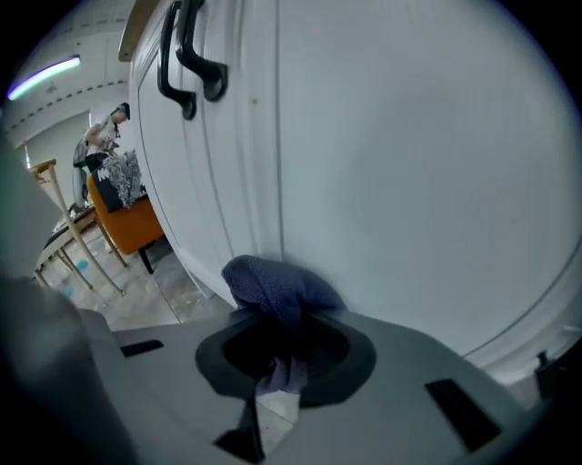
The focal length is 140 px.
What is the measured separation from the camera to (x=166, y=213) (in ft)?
0.682

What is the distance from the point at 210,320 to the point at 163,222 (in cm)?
31.6

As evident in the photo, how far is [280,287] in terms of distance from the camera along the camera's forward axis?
9.5 cm

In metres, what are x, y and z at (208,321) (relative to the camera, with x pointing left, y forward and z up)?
(0.047, 0.064, -0.050)

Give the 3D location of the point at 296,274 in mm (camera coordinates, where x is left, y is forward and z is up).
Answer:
(-5, 101, -31)

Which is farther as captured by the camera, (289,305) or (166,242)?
(166,242)

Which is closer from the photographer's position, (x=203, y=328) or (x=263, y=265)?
(x=203, y=328)

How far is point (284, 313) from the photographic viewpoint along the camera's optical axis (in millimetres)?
88

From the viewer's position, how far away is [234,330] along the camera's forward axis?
0.061m

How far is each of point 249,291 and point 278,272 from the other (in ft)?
0.089

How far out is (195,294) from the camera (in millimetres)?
448

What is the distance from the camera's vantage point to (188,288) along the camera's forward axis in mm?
467

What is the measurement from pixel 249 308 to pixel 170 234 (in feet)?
1.010

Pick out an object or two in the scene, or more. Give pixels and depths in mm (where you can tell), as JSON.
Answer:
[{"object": "white cabinet door", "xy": [409, 164]}, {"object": "blue cloth", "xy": [274, 286], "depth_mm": 95}]

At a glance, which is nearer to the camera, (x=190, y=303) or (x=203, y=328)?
(x=203, y=328)

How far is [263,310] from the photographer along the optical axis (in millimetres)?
88

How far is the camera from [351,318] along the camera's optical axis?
0.074 m
